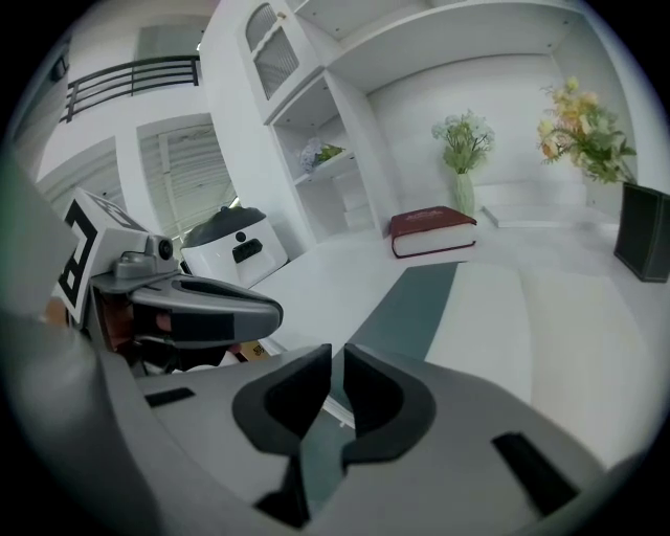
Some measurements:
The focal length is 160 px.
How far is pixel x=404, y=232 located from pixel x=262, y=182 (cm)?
roughly 112.4 cm

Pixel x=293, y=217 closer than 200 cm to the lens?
yes

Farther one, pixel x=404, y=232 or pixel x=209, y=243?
pixel x=209, y=243

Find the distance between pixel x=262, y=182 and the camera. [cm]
roughly 99.1 cm

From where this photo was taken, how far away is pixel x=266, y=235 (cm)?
roughly 84.9 cm

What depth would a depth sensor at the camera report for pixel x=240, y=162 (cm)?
roughly 103.5 cm

